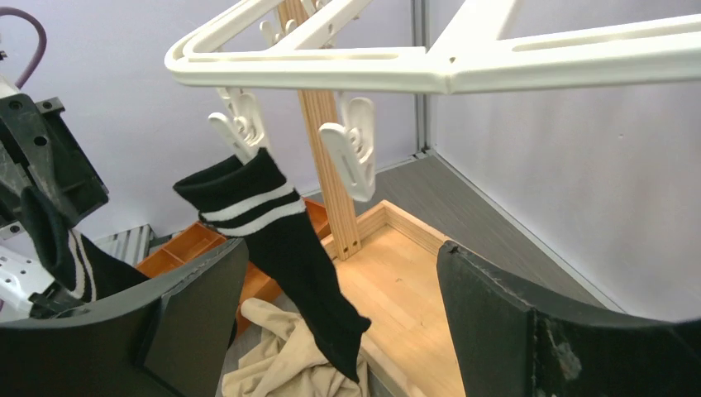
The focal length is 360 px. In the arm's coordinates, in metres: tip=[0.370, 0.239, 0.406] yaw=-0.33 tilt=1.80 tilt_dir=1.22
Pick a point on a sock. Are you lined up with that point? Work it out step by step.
Sock: at (244, 198)
Where the gripper would land if it went straight down: below the picture
Error right in the picture ≈ -0.066 m
Error up in the picture ≈ 0.079 m
Picture right, in the arm's axes = (cos(yaw), sin(yaw)) = (cos(-0.33), sin(-0.33)) = (0.946, -0.324)
Picture up, in the arm's axes = (-sin(yaw), cos(yaw)) = (0.324, 0.946)
Move = error right × picture right + error up × picture up = -0.066 × (0.946, -0.324) + 0.079 × (0.324, 0.946) = (-0.037, 0.096) m
Goal = tip + move = (0.370, 0.239) + (-0.037, 0.096) = (0.333, 0.335) m
Distance to move = √((-0.037)² + 0.096²) = 0.103 m
Lined up (within 0.02 m)? 0.103 ≥ 0.02, so no
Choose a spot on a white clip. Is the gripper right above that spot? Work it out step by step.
White clip: at (349, 140)
Where the gripper would land if it went straight down: below the picture
Error right in the picture ≈ 0.007 m
Error up in the picture ≈ 0.047 m
Picture right, in the arm's axes = (cos(yaw), sin(yaw)) = (cos(-0.33), sin(-0.33)) = (0.946, -0.324)
Picture up, in the arm's axes = (-sin(yaw), cos(yaw)) = (0.324, 0.946)
Move = error right × picture right + error up × picture up = 0.007 × (0.946, -0.324) + 0.047 × (0.324, 0.946) = (0.022, 0.042) m
Goal = tip + move = (0.370, 0.239) + (0.022, 0.042) = (0.392, 0.281) m
Distance to move = √(0.022² + 0.042²) = 0.047 m
Lined up (within 0.02 m)? 0.047 ≥ 0.02, so no
